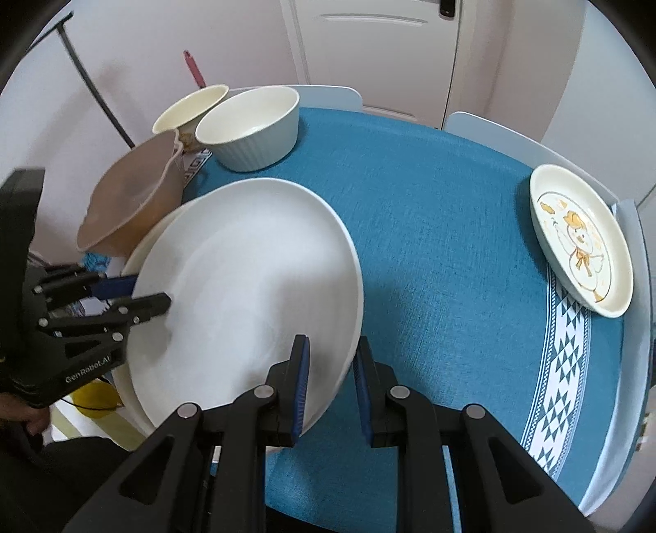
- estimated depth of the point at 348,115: 262 millimeters
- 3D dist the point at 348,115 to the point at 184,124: 198 millimeters
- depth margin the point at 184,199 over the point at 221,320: 87 millimeters
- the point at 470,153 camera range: 221 millimeters
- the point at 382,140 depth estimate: 240 millimeters
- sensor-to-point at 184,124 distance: 223 millimeters
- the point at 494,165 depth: 212 millimeters
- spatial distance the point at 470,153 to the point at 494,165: 30 millimeters
